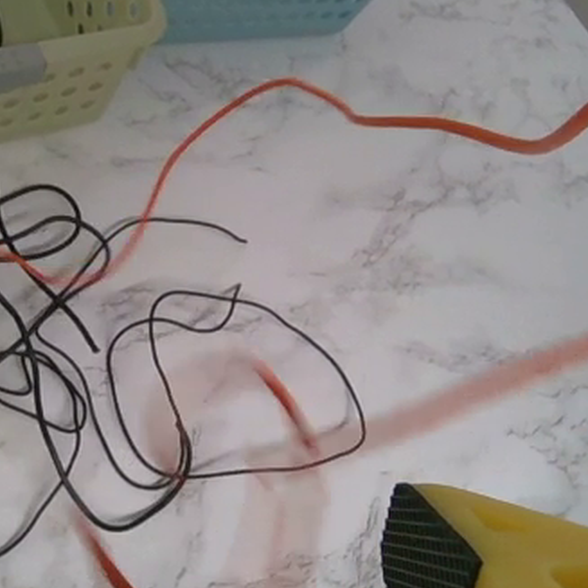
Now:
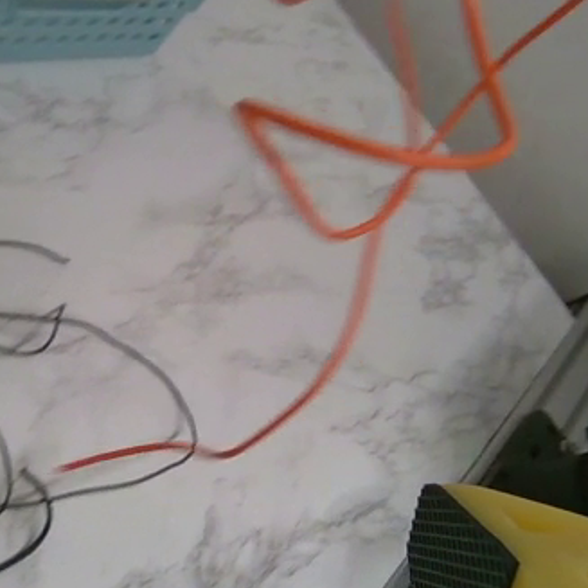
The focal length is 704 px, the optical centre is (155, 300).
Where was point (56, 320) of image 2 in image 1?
[232, 300]
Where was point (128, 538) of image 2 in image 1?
[291, 519]
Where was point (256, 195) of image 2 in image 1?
[441, 181]
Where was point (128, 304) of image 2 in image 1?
[303, 288]
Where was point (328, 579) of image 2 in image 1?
out of view
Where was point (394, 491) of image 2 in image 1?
[574, 505]
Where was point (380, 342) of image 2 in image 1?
[569, 345]
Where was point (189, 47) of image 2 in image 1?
[378, 25]
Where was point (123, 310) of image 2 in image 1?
[298, 293]
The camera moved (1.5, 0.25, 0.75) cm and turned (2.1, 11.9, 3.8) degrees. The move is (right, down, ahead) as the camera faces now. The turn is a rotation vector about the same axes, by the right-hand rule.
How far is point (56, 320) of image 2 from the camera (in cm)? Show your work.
Same point in image 1: (232, 300)
Lens distortion: small
Corrected for the turn = (232, 300) rotated by (-2.1, -11.9, -3.8) degrees = (86, 326)
Shift in x = 86 - 56 = 30 px
Pixels from centre = 86 - 155 = -69 px
Depth = (focal length × move right - pixels from centre × move ahead) / shift = (704 × 1.5 - (-69) × 0.75) / 30 = (1056 - (-51.75)) / 30 = 1107.75 / 30 = 36.9 cm
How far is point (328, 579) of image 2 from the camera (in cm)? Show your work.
Same point in image 1: out of view, so can't triangulate
Depth by eye ≈ 37.7 cm
